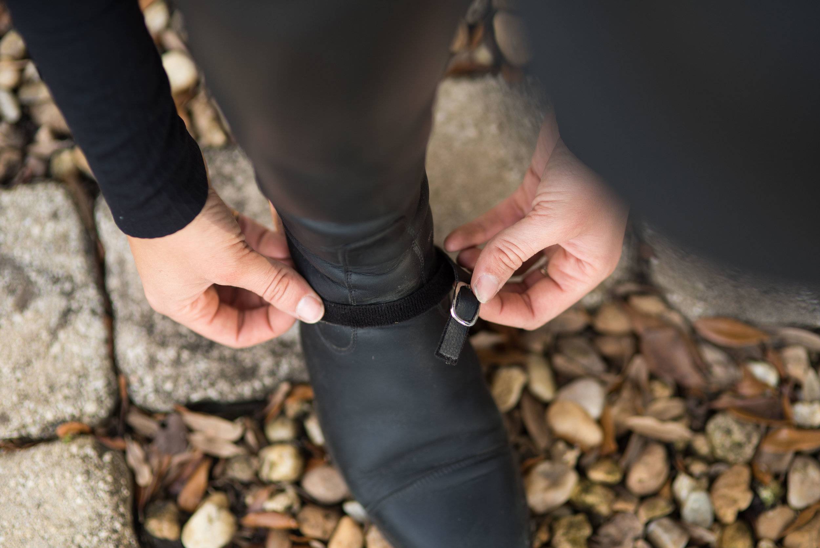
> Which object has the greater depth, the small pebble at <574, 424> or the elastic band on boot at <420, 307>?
The small pebble is the farther one.
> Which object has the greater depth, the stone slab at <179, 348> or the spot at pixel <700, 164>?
The stone slab at <179, 348> is the farther one.
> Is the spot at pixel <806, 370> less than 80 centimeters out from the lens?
Yes.
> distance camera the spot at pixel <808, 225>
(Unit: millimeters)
323 millimeters.
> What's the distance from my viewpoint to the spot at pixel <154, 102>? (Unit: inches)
Somewhere near 14.9 inches.
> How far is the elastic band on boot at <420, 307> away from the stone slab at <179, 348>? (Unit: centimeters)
approx 20.0 centimeters
